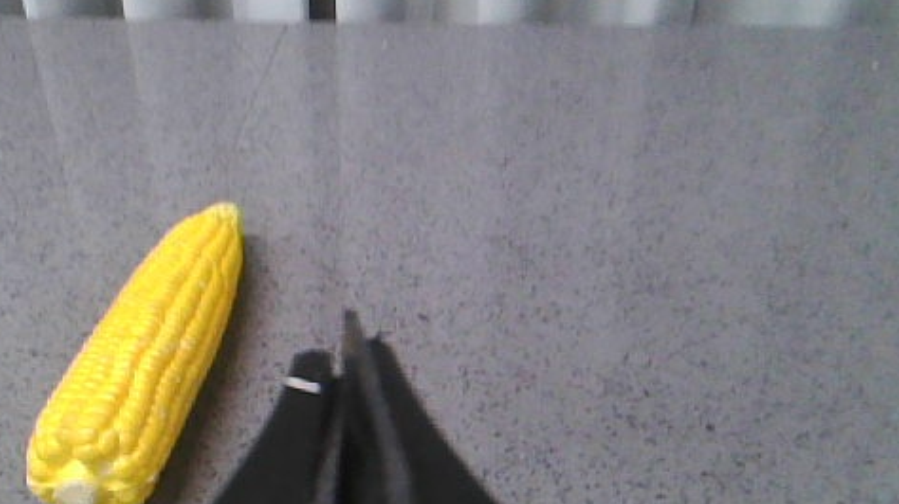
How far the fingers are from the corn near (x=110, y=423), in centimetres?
It measures 22.7 cm.
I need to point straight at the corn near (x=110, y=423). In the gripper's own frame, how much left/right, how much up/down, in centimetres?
You'd move 7.9 cm to the left and 12.5 cm down.
